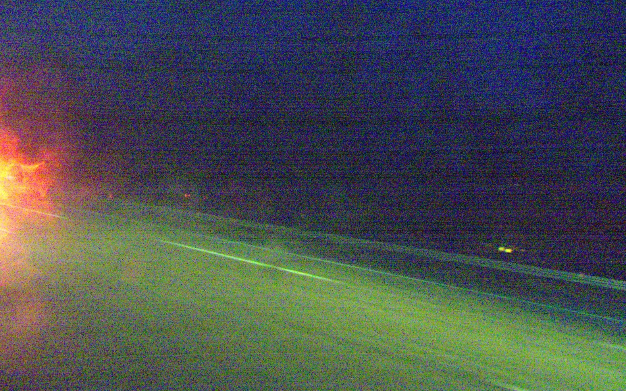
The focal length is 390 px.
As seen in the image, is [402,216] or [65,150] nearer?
[402,216]

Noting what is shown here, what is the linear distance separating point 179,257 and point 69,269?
306cm

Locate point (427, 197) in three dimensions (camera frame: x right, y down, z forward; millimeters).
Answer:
(9609, 175, 33284)

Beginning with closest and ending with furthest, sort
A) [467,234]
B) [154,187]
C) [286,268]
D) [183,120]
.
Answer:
[286,268] → [467,234] → [154,187] → [183,120]

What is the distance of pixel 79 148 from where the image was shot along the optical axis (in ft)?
166

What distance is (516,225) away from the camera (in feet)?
96.0

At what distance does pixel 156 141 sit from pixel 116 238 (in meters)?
31.2

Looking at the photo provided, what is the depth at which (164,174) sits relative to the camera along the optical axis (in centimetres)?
4038

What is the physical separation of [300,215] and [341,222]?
71.4ft

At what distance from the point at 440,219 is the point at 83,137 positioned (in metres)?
45.4

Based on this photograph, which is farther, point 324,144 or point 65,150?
point 65,150

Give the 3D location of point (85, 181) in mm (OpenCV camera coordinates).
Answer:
(-30277, -1757, 51157)

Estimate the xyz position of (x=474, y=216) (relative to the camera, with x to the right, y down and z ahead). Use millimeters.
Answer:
(12752, 1599, 31322)

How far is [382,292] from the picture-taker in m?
8.89

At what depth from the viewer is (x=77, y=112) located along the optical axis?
5049 centimetres

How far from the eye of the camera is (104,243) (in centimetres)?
1073

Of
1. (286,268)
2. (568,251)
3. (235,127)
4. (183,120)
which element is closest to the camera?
(286,268)

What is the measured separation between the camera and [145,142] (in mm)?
40196

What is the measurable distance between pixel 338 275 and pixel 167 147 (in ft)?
114

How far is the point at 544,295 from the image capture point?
1387 centimetres

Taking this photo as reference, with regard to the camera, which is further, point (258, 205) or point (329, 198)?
point (258, 205)

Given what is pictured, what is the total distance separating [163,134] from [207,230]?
21323 mm

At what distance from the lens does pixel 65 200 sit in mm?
28971
